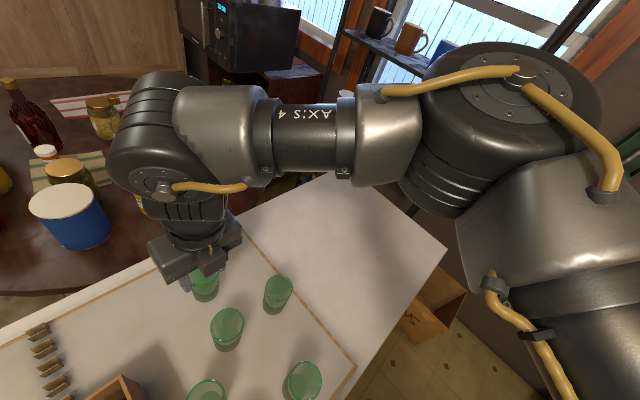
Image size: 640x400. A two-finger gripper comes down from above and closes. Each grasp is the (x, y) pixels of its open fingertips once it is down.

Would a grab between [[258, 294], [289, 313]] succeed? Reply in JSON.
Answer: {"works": true}

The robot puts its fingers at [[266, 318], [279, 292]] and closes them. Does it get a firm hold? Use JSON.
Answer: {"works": true}

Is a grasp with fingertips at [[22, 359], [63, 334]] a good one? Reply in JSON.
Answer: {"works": true}

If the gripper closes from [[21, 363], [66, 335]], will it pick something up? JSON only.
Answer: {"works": true}

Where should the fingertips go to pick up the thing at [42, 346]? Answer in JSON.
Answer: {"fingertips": [[11, 364], [75, 335]]}

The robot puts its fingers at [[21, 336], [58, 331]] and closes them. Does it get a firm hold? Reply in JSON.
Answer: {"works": true}

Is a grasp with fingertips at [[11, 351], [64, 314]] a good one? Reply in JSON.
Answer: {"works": true}

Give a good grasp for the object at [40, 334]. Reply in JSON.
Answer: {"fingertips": [[23, 334], [56, 331]]}

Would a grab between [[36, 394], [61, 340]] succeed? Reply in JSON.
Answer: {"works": false, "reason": "blocked"}

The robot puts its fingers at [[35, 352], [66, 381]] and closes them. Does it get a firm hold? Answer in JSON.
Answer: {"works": false, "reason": "blocked"}

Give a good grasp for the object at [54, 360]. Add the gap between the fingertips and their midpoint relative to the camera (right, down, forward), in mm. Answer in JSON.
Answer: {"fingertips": [[27, 392], [72, 344]], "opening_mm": 60, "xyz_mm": [-389, 242, 351]}

